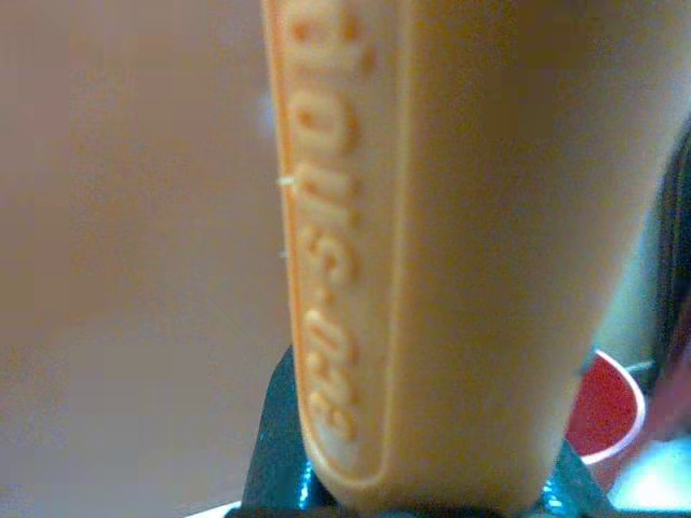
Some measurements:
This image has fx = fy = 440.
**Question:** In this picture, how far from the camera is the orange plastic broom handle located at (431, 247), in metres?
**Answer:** 0.052 metres

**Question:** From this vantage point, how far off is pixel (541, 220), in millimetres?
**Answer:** 50 millimetres

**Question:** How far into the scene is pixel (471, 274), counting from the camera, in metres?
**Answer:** 0.053 metres

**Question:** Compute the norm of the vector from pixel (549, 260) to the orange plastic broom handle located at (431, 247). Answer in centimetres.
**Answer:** 1.4 centimetres

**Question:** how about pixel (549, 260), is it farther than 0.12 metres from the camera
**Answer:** no

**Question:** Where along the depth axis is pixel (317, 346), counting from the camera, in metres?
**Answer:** 0.065 metres

